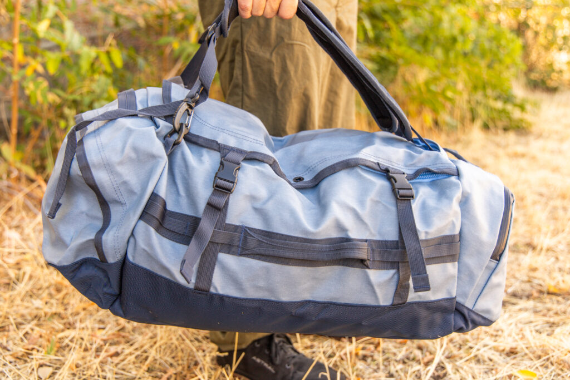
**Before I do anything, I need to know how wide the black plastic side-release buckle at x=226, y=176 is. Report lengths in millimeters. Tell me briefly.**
My estimate is 31 millimetres.

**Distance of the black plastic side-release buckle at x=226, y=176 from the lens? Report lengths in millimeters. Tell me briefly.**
Roughly 851 millimetres.

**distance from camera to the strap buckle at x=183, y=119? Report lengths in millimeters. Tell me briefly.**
905 millimetres or so.

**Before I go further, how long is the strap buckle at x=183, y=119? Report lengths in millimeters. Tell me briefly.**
Around 84 millimetres, longest side.

